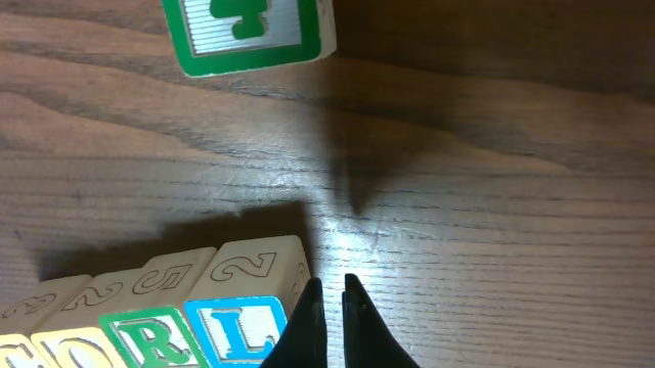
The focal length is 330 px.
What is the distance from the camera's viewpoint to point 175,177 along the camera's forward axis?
113mm

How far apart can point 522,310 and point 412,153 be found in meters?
0.07

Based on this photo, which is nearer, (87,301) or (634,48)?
(634,48)

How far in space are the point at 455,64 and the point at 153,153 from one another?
9.8 centimetres

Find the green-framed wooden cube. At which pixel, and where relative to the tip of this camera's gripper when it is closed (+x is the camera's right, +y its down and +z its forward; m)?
(154, 342), offset (-0.052, 0.014, 0.006)

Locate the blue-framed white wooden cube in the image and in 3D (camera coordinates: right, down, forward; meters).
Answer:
[234,329], at (-0.025, 0.042, 0.094)

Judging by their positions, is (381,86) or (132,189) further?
(132,189)

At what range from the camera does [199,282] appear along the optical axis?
100 mm

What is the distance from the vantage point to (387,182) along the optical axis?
0.10m

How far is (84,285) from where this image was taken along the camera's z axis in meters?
0.13

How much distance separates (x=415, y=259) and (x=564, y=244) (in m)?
0.05

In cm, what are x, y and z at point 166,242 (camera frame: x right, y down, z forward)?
(-6.0, 2.3, 12.5)

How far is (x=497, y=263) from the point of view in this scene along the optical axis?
11.1 centimetres

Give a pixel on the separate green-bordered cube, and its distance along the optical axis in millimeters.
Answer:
(251, 30), 64 millimeters

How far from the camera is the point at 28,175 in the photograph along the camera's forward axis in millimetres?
121

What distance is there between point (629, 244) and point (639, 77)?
5.2cm

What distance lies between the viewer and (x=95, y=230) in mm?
127

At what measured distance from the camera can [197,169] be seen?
0.11 m

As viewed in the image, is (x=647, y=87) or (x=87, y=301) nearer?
(x=647, y=87)

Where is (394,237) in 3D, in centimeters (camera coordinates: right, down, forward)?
(2.4, 1.9, 11.2)
